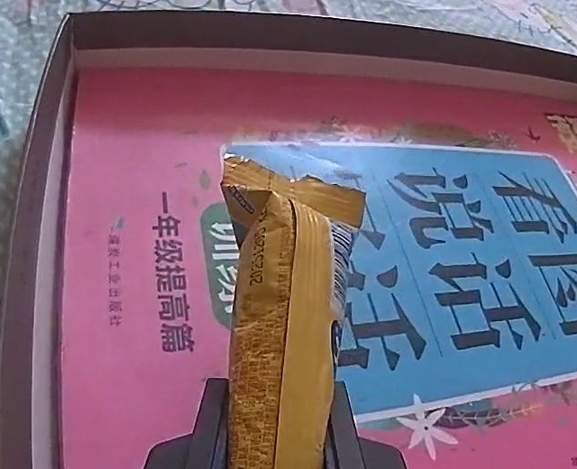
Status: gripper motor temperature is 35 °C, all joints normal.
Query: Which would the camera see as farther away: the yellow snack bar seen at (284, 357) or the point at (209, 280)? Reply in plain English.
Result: That's the point at (209, 280).
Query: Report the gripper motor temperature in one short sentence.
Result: The gripper motor temperature is 35 °C.
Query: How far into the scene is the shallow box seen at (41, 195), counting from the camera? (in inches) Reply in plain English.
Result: 6.4 in.
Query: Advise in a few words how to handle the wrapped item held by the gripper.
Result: Grip gently to avoid crushing it.
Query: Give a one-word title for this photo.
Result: Snack
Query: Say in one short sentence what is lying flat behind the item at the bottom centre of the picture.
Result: It is a pink book with a blue panel and Chinese writing on its cover.
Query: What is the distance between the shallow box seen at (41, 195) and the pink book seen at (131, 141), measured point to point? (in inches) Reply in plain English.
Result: approx 2.0 in
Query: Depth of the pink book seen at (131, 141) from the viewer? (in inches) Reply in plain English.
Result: Roughly 8.0 in.
